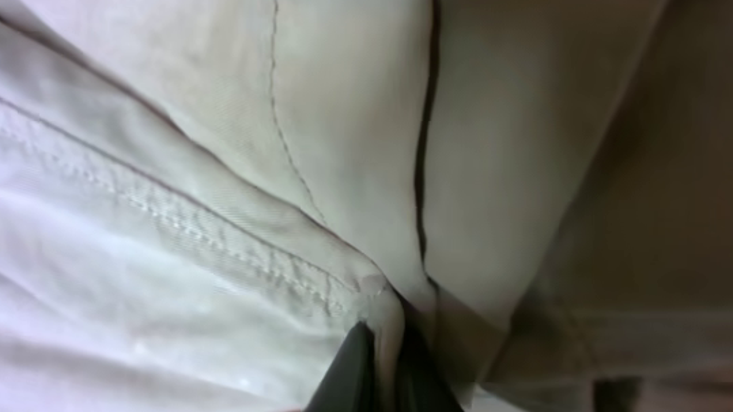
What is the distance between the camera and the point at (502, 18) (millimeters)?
82

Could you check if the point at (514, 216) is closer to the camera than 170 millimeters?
Yes

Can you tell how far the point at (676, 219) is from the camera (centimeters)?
8.4

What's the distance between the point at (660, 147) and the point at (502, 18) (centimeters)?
3.9

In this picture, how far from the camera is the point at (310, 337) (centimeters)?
12.0

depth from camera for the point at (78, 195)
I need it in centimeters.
13.5

